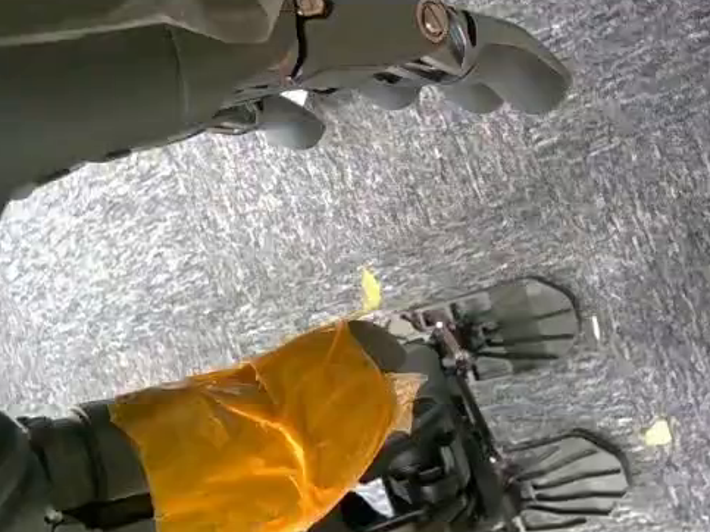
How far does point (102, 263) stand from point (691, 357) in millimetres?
942

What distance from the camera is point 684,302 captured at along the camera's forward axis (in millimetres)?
649

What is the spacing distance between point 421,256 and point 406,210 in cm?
6.1

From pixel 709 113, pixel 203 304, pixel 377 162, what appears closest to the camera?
pixel 709 113

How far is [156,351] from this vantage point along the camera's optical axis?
1.104 meters

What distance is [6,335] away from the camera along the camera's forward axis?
1.333 metres

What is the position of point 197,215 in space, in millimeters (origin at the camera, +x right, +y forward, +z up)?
(-241, 987, 78)

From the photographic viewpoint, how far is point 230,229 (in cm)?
96.0

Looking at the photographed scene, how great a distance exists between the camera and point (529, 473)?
76.1 centimetres

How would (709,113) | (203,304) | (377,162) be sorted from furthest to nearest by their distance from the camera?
(203,304)
(377,162)
(709,113)

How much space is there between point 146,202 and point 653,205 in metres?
0.763

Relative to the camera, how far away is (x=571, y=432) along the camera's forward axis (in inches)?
29.20

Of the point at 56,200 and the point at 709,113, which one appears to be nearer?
the point at 709,113

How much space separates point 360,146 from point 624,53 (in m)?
0.332

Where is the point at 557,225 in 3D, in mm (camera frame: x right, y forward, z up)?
(231, 704, 46)

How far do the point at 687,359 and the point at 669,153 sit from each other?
0.732 ft

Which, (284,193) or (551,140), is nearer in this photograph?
(551,140)

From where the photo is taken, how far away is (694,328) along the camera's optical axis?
649 mm

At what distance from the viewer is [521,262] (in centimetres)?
73.5

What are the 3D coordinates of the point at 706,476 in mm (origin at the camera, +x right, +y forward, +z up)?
(393, 675, -236)

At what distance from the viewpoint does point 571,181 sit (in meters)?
0.686

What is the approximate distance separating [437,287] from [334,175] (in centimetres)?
20.3

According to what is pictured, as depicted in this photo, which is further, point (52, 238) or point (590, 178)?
point (52, 238)
